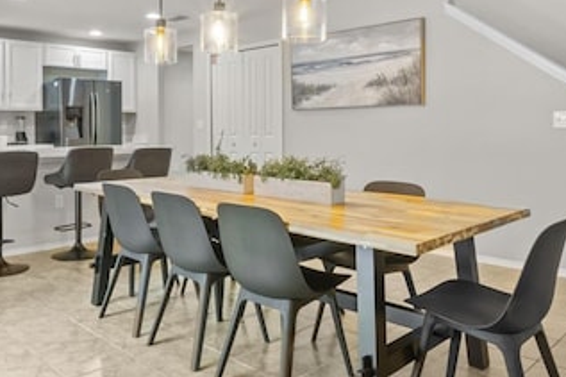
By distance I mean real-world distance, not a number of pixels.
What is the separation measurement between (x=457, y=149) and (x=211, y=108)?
3129 mm

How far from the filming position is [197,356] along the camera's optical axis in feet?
8.34

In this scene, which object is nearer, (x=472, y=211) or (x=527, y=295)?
(x=527, y=295)

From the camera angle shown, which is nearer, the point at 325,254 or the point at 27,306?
the point at 325,254

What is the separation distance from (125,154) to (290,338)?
11.4ft

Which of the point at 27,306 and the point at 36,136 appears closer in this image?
the point at 27,306

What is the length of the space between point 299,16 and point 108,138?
497 cm

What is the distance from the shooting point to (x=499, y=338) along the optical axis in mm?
1964

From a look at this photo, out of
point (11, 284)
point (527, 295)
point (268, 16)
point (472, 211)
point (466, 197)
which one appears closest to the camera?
point (527, 295)

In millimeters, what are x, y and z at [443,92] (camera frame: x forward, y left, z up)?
(4749, -1348, 841)

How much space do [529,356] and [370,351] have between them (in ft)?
4.15

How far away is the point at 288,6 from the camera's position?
106 inches

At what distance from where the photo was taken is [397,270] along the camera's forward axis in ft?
8.96

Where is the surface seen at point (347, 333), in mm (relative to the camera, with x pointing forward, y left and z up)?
(3114, -331, -774)

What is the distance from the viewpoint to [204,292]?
2.54m

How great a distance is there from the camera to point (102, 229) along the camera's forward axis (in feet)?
11.0

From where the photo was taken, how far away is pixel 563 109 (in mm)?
4265

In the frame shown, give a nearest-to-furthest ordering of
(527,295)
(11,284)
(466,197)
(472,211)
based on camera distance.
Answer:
(527,295)
(472,211)
(11,284)
(466,197)

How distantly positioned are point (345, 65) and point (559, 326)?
9.54 ft

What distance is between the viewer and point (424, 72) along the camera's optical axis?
4.81 meters

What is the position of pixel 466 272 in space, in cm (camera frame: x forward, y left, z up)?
(259, -81, -36)

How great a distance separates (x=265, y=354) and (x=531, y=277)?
136cm

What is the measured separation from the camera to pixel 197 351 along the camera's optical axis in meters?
2.54
